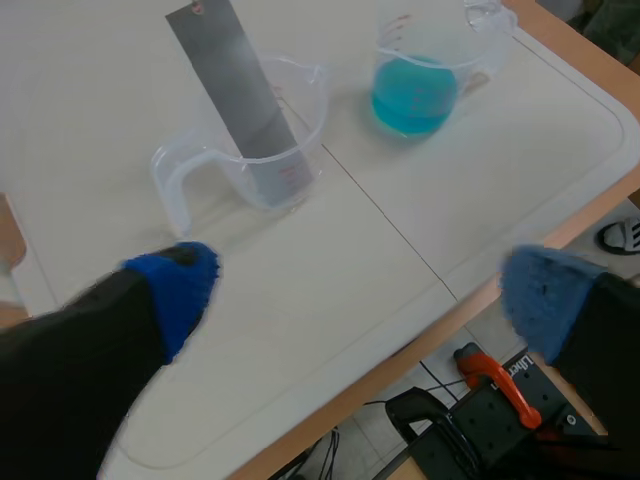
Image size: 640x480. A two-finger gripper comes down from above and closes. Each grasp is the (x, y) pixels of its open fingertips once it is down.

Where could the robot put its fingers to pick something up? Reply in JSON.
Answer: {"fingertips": [[236, 148], [260, 210]]}

